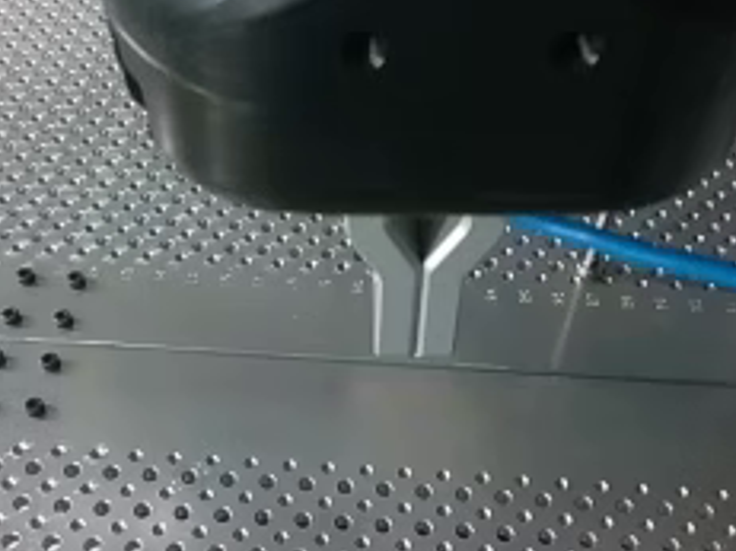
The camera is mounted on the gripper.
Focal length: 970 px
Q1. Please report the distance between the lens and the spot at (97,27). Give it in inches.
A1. roughly 29.1 in

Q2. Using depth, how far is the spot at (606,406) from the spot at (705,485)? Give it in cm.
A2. roughly 6.4 cm

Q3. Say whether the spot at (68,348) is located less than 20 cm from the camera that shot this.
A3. no

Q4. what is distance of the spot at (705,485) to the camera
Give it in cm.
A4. roughly 50.0 cm

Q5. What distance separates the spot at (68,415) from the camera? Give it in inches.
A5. roughly 20.2 in

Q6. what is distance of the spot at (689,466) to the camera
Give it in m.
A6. roughly 0.507 m

